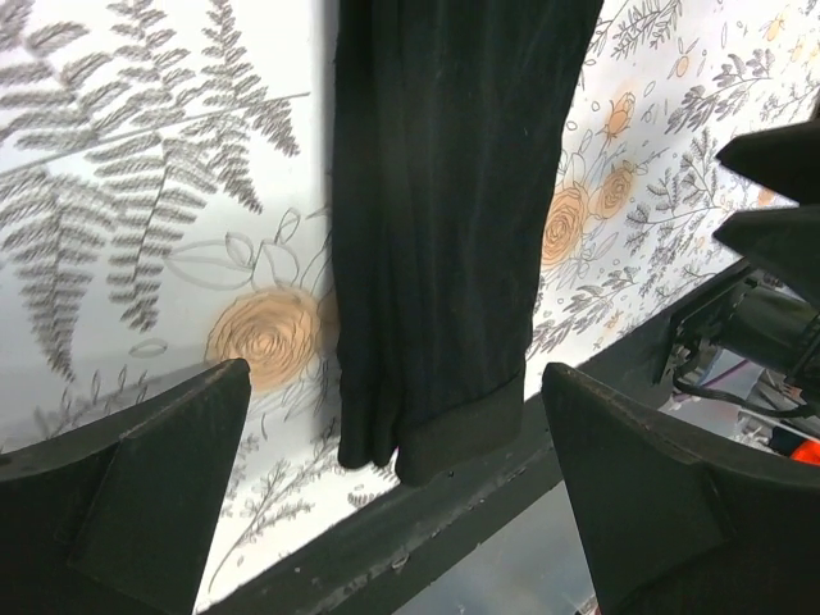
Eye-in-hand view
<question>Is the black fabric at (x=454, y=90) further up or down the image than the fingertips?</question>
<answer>Up</answer>
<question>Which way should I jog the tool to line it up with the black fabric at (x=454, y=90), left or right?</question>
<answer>Right</answer>
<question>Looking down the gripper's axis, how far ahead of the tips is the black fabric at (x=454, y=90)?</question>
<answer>Roughly 55 millimetres</answer>
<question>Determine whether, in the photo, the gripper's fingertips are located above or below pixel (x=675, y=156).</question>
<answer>Below</answer>
